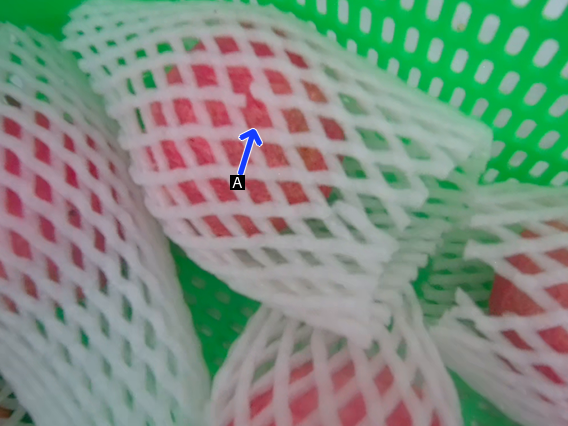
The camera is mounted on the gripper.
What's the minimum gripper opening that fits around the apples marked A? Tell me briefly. My estimate is 64 mm.
